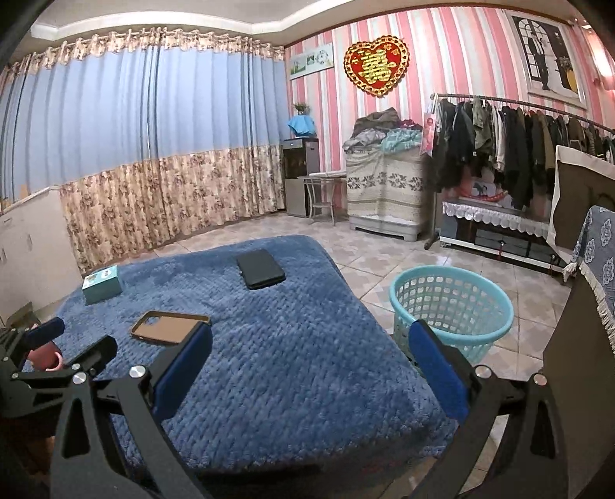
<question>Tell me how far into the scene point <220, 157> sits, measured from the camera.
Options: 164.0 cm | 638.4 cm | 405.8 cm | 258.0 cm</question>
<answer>258.0 cm</answer>
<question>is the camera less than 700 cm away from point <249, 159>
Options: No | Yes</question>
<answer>Yes</answer>
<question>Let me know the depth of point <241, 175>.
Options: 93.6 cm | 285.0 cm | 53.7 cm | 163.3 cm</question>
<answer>285.0 cm</answer>
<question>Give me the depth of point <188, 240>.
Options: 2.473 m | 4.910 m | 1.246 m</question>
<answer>2.473 m</answer>
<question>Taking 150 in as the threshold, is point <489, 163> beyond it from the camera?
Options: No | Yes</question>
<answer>No</answer>
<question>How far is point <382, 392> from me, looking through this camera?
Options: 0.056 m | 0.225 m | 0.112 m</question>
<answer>0.225 m</answer>
